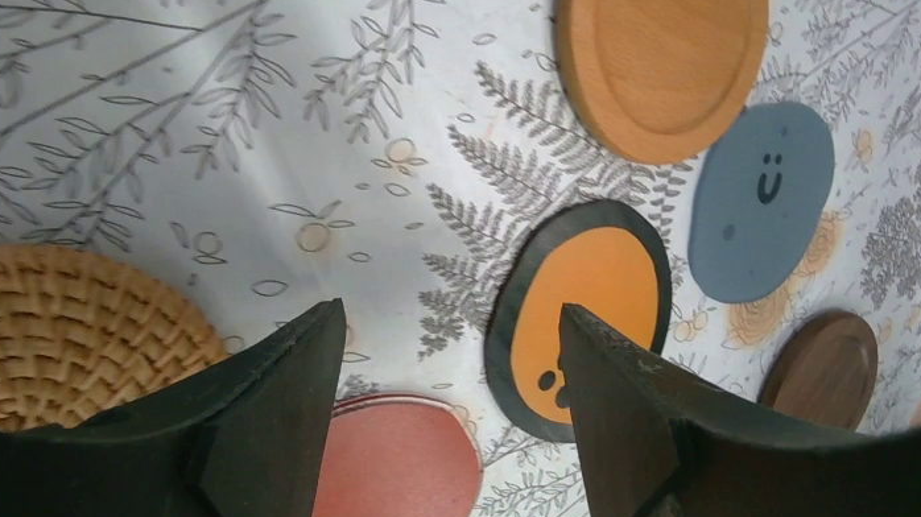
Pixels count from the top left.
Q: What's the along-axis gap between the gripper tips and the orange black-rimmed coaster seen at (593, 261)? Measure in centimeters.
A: About 4.1 cm
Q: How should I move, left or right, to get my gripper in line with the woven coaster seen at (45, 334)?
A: Left
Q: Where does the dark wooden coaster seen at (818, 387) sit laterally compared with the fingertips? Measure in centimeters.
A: Right: 18.2 cm
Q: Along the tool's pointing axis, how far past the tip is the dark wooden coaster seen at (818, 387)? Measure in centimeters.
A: About 4.4 cm
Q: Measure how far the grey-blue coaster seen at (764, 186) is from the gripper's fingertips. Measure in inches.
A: About 6.2 in
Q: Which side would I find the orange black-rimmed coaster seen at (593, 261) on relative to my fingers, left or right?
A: Right
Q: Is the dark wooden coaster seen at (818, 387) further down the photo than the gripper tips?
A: Yes
